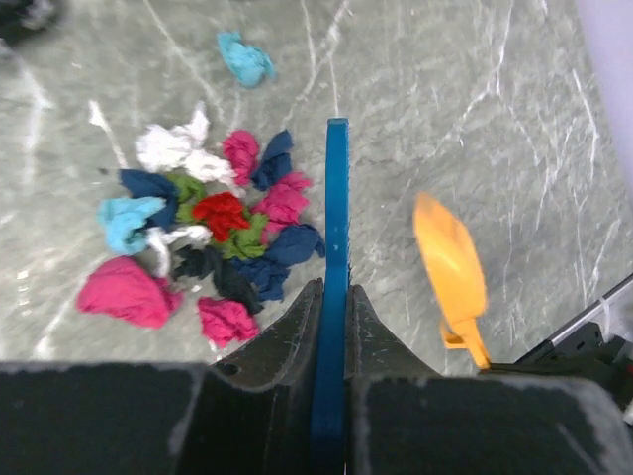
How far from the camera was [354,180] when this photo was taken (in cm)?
44.0

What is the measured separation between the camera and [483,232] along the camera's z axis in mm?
495

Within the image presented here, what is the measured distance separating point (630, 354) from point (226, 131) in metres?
0.360

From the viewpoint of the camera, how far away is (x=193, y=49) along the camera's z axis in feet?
1.274

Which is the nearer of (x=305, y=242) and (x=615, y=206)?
(x=305, y=242)

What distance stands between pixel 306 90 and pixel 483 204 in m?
0.245

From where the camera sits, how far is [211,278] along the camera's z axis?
0.394m

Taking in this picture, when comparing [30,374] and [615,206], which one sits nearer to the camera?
[30,374]

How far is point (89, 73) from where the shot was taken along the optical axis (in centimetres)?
36.2

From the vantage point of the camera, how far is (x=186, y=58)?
386mm

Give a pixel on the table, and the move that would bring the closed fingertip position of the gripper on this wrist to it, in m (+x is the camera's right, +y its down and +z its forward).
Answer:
(492,120), offset (0.205, -0.160, 0.350)

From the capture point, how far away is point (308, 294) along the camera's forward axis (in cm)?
12.6

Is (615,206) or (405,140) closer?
(405,140)

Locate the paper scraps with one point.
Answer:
(214, 222)

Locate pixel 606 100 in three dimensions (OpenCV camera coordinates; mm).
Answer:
(427, -202, 588)

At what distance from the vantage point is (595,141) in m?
0.562

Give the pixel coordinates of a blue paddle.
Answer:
[336,197]

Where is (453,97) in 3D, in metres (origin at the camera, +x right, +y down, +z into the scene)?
(0.158, -0.162, 0.480)

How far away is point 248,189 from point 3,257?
0.194 metres
